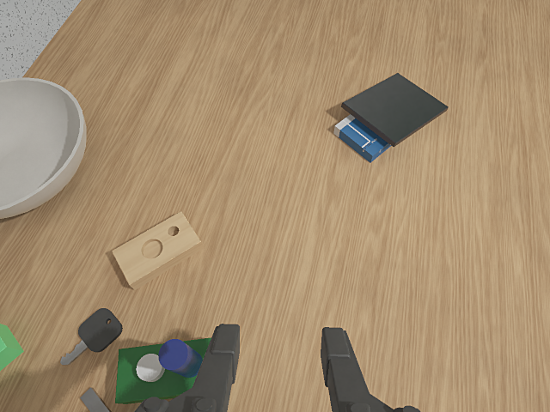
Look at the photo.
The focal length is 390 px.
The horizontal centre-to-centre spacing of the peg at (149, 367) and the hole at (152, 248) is 87 mm.
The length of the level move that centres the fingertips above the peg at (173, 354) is 59 mm.
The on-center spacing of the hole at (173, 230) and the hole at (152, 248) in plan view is 21 mm.
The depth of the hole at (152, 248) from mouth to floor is 4 mm.
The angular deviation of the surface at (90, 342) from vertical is 89 deg.
